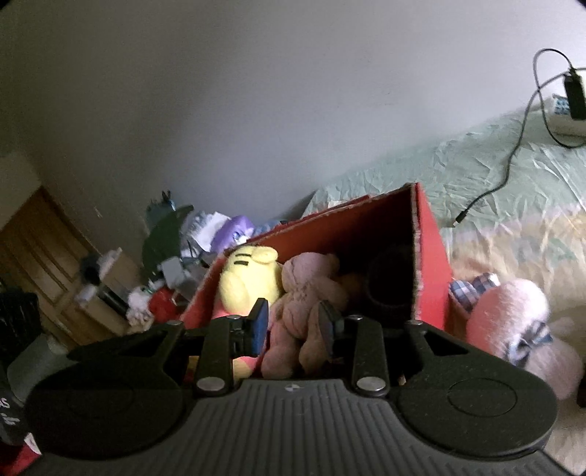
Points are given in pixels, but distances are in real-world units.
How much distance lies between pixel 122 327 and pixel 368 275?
3.616 feet

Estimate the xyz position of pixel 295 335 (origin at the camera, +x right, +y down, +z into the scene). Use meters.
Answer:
(0.001, 0.096, 0.257)

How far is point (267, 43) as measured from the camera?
0.464 meters

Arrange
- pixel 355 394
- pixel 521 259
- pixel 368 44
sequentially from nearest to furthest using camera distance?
pixel 355 394, pixel 521 259, pixel 368 44

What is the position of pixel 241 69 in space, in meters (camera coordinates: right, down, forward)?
(-0.119, -0.382, 0.526)

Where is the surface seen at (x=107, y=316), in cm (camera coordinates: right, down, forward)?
(-78.3, 32.8, 92.1)

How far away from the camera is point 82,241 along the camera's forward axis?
1.931m

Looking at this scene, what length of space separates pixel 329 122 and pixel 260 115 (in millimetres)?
167

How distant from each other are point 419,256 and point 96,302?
1201mm

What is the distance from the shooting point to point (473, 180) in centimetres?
34.5

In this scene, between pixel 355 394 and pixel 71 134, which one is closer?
pixel 355 394

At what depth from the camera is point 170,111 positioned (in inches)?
26.53

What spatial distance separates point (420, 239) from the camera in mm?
172

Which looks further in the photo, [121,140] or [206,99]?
[121,140]

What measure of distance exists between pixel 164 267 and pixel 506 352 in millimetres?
736

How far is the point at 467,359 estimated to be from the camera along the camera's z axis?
5.9cm

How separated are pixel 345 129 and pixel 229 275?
16.96 inches

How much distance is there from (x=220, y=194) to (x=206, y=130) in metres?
0.227

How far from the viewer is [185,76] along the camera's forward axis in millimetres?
579

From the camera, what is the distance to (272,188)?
753 millimetres

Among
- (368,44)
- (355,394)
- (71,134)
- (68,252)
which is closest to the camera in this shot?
(355,394)

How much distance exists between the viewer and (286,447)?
0.036 meters
